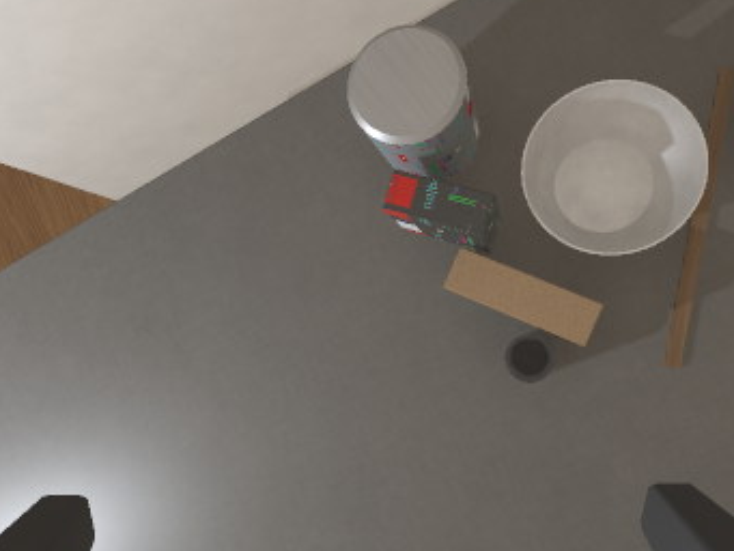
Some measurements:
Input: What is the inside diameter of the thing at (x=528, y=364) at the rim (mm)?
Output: roughly 27 mm
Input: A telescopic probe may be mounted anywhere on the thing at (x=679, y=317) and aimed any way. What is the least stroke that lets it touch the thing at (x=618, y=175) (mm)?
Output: roughly 23 mm
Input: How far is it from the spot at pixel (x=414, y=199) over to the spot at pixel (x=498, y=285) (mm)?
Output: roughly 82 mm
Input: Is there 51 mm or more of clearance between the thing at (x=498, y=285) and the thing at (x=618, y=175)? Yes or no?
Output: no
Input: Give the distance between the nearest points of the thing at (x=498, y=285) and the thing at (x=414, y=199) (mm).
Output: roughly 6 mm
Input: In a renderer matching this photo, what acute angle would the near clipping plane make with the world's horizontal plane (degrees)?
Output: roughly 15°
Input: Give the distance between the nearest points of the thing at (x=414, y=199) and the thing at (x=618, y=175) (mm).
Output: roughly 18 mm
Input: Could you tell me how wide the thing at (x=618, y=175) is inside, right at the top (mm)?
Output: roughly 109 mm
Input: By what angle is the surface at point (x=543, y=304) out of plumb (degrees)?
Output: roughly 90°
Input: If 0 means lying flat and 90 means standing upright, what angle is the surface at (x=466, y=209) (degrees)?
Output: roughly 0°
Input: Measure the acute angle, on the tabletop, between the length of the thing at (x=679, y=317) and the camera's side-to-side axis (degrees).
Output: roughly 79°
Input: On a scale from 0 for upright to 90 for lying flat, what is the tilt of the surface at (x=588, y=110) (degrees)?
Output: roughly 23°
